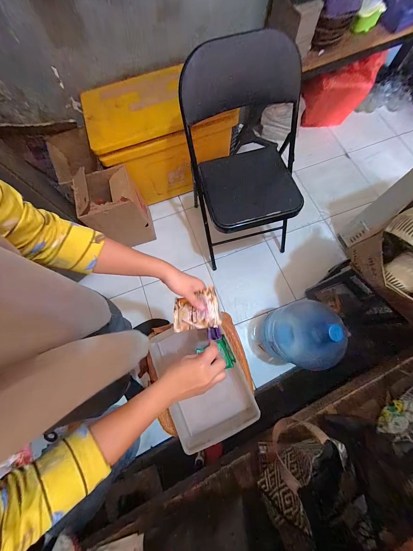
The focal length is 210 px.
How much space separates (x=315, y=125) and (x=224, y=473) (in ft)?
6.121

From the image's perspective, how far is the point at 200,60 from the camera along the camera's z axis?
2.129ft

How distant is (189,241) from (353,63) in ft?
4.248

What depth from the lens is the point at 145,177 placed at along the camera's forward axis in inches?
46.01

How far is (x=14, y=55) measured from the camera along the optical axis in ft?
2.806

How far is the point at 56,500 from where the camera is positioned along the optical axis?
0.246 metres

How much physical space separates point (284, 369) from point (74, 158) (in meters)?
1.628

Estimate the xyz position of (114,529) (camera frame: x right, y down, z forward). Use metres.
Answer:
(-0.251, 0.690, 0.558)

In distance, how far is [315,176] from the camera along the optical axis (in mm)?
1384

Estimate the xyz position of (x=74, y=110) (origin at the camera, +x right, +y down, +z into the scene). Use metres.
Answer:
(-0.707, -0.884, 1.104)

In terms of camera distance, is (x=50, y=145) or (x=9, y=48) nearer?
(x=9, y=48)

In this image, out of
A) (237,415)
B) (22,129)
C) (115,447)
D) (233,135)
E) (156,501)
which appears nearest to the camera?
(115,447)

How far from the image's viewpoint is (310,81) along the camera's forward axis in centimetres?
110.5

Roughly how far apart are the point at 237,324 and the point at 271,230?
0.549 m

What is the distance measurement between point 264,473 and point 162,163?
130.2 centimetres

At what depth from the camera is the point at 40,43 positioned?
0.846 meters

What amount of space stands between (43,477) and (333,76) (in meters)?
1.777

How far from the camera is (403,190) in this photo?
0.844 meters

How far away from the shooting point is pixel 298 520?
0.396m

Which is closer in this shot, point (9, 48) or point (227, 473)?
point (227, 473)

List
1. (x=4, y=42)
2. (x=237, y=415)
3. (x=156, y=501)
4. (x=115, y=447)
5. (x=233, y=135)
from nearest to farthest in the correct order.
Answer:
(x=115, y=447) → (x=237, y=415) → (x=156, y=501) → (x=4, y=42) → (x=233, y=135)

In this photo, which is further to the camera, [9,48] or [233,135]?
[233,135]

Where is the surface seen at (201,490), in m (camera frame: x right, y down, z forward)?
(-0.013, 0.585, 0.559)
